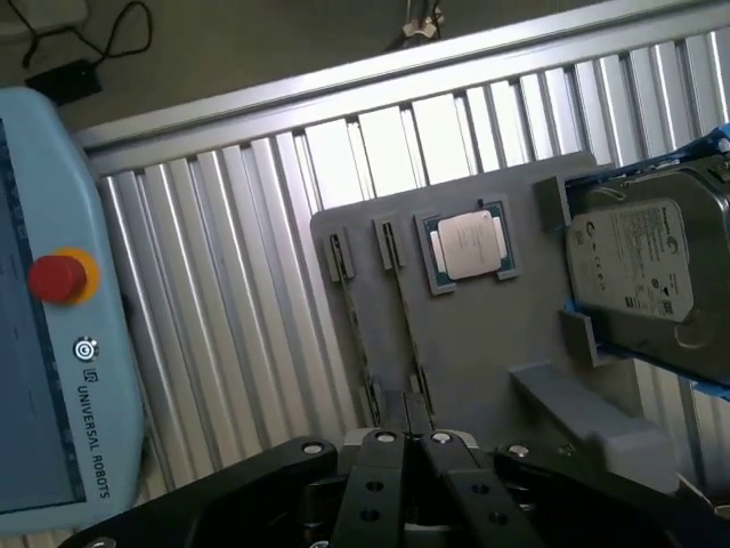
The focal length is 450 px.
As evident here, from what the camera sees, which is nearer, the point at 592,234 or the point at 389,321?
the point at 592,234

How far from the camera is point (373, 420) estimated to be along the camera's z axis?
0.322 metres

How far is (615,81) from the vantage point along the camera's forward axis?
0.322 m

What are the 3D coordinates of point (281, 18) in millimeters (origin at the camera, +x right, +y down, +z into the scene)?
(-213, -670, 1145)

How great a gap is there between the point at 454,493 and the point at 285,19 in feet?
4.246

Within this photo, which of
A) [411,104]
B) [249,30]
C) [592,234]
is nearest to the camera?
[592,234]

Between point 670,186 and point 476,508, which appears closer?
point 476,508

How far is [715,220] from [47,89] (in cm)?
147.2

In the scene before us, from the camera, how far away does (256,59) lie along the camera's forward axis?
1.154 metres

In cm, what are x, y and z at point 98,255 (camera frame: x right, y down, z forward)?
(-17.6, -1.6, 29.5)

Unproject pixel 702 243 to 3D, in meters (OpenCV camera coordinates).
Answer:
(0.143, -0.015, 0.188)

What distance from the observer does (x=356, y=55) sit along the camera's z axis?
1.142 m

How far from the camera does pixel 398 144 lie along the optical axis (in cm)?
32.8

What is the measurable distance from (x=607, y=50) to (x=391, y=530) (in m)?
0.367

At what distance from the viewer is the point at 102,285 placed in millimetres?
296

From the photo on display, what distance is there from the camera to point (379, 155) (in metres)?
0.328

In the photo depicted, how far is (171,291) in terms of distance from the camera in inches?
13.39

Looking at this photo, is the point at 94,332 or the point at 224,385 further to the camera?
the point at 224,385

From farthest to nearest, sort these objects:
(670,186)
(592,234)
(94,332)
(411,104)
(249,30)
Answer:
(249,30) > (411,104) > (94,332) > (592,234) > (670,186)

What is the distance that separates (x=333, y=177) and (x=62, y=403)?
24.4 centimetres

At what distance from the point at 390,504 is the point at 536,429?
286mm

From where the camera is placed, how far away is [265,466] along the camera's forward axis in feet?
0.312

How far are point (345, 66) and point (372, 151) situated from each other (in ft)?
0.209
